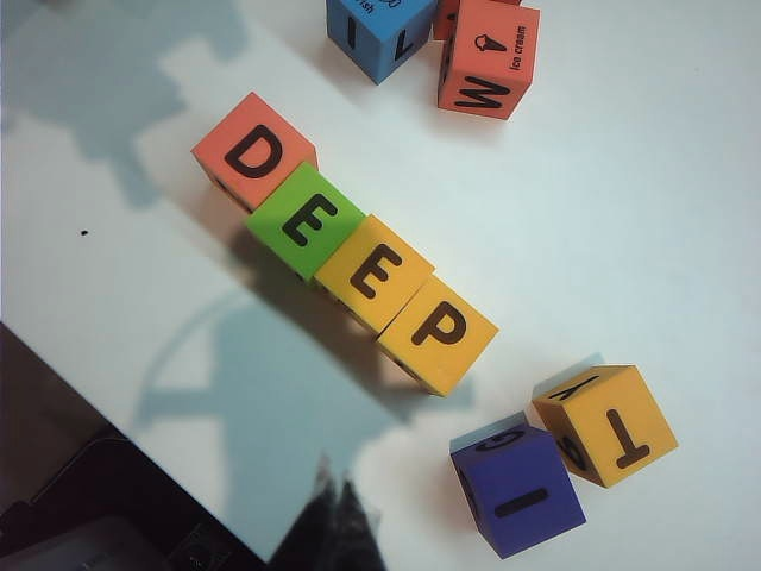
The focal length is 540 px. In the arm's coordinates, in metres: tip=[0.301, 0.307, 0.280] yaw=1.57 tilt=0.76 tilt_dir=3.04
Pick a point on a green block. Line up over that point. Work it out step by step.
Green block: at (304, 219)
Where the gripper would land: (338, 424)
Offset right in the picture ≈ -0.024 m
Offset up in the picture ≈ 0.115 m
Picture right, in the arm's axes = (cos(yaw), sin(yaw)) = (cos(1.57), sin(1.57)) = (0.001, 1.000)
Picture up, in the arm's axes = (-sin(yaw), cos(yaw)) = (-1.000, 0.001)
Move = offset right * picture right + offset up * picture up = -0.024 * (0.001, 1.000) + 0.115 * (-1.000, 0.001) = (-0.115, -0.024) m
Target = tip + move = (0.301, 0.307) + (-0.115, -0.024) = (0.186, 0.283) m
Length of the move = sqrt((-0.115)^2 + (-0.024)^2) = 0.117 m
Lined up already (within 0.02 m)? 0.117 >= 0.02, so no
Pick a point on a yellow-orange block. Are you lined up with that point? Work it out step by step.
Yellow-orange block: at (603, 416)
Where the gripper would land: (338, 424)
Offset right in the picture ≈ 0.148 m
Offset up in the picture ≈ 0.010 m
Picture right, in the arm's axes = (cos(yaw), sin(yaw)) = (cos(1.57), sin(1.57)) = (0.001, 1.000)
Picture up, in the arm's axes = (-sin(yaw), cos(yaw)) = (-1.000, 0.001)
Move = offset right * picture right + offset up * picture up = 0.148 * (0.001, 1.000) + 0.010 * (-1.000, 0.001) = (-0.010, 0.148) m
Target = tip + move = (0.301, 0.307) + (-0.010, 0.148) = (0.291, 0.455) m
Length of the move = sqrt((-0.010)^2 + 0.148^2) = 0.148 m
Lined up (within 0.02 m)? 0.148 >= 0.02, so no
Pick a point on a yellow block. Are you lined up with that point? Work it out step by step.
Yellow block: at (436, 336)
Where the gripper would land: (338, 424)
Offset right in the picture ≈ 0.054 m
Offset up in the picture ≈ 0.051 m
Picture right, in the arm's axes = (cos(yaw), sin(yaw)) = (cos(1.57), sin(1.57)) = (0.001, 1.000)
Picture up, in the arm's axes = (-sin(yaw), cos(yaw)) = (-1.000, 0.001)
Move = offset right * picture right + offset up * picture up = 0.054 * (0.001, 1.000) + 0.051 * (-1.000, 0.001) = (-0.051, 0.054) m
Target = tip + move = (0.301, 0.307) + (-0.051, 0.054) = (0.250, 0.361) m
Length of the move = sqrt((-0.051)^2 + 0.054^2) = 0.074 m
Lined up (within 0.02 m)? 0.074 >= 0.02, so no
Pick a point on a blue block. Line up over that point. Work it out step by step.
Blue block: at (514, 476)
Where the gripper would land: (338, 424)
Offset right in the picture ≈ 0.097 m
Offset up in the picture ≈ -0.023 m
Picture right, in the arm's axes = (cos(yaw), sin(yaw)) = (cos(1.57), sin(1.57)) = (0.001, 1.000)
Picture up, in the arm's axes = (-sin(yaw), cos(yaw)) = (-1.000, 0.001)
Move = offset right * picture right + offset up * picture up = 0.097 * (0.001, 1.000) + (-0.023) * (-1.000, 0.001) = (0.023, 0.097) m
Target = tip + move = (0.301, 0.307) + (0.023, 0.097) = (0.324, 0.404) m
Length of the move = sqrt(0.023^2 + 0.097^2) = 0.100 m
Lined up already (within 0.02 m)? 0.100 >= 0.02, so no
